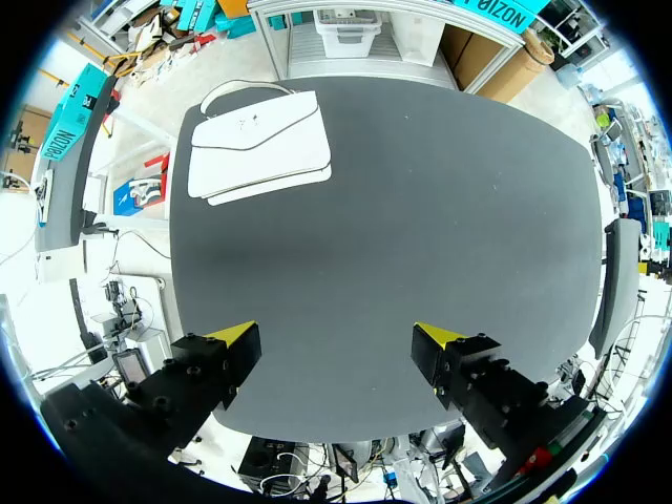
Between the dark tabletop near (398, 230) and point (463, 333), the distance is 8.5 inches.
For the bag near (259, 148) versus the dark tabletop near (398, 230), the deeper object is the dark tabletop.
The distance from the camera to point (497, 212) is 12.2 inches.
